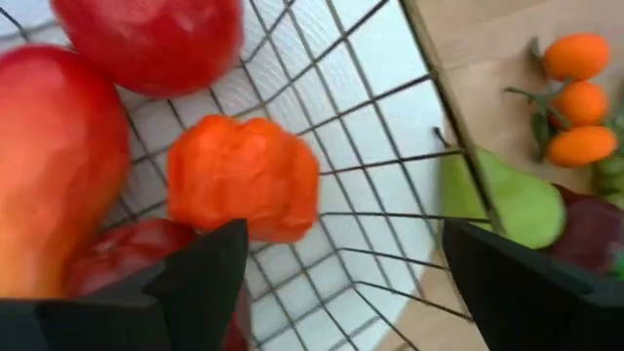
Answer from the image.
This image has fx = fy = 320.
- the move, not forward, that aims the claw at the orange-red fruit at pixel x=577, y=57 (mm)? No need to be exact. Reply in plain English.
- 204 mm to the right and 62 mm up to line up with the orange-red fruit at pixel x=577, y=57.
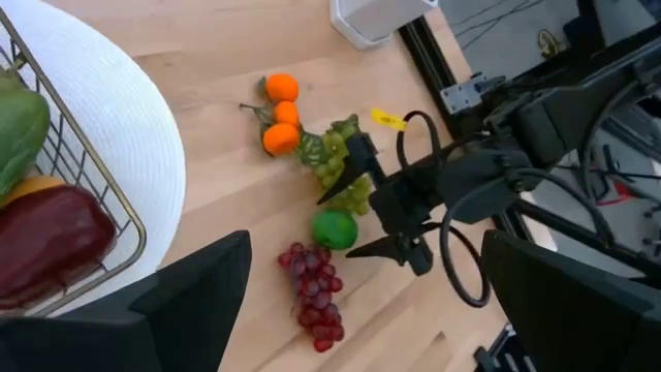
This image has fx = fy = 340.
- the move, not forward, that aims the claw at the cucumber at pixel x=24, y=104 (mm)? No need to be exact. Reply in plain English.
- 216 mm to the left and 33 mm up to line up with the cucumber at pixel x=24, y=104.
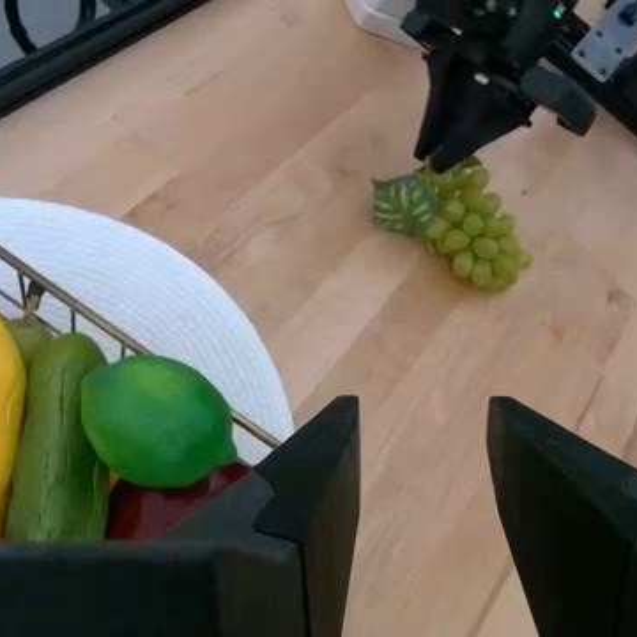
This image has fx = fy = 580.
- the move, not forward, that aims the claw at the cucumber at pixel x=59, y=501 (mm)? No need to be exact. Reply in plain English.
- 136 mm to the left and 92 mm down to line up with the cucumber at pixel x=59, y=501.
